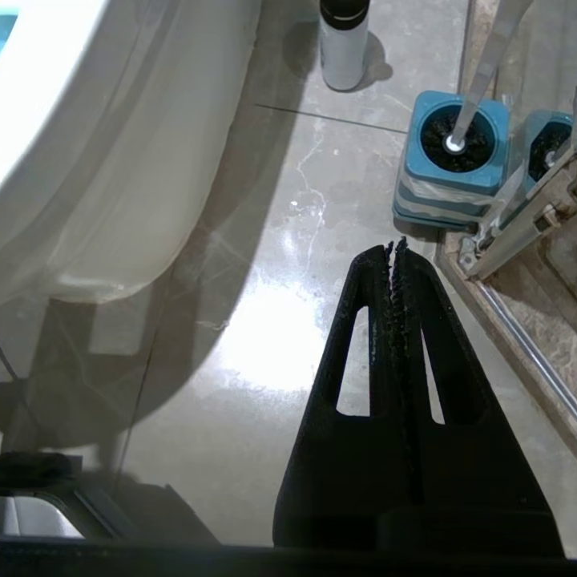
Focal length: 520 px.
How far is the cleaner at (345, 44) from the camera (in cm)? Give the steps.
True span ~ 5.7 cm
Endpoints: (319, 44), (365, 45)
Span in the image = sqrt((365 - 319)**2 + (45 - 44)**2) = 46 px
Depth = focal length * true span / span in the image = 520 * 5.7 / 46 = 64.4 cm
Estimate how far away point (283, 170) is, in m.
0.706
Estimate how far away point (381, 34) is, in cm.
75.6
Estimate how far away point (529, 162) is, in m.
0.450
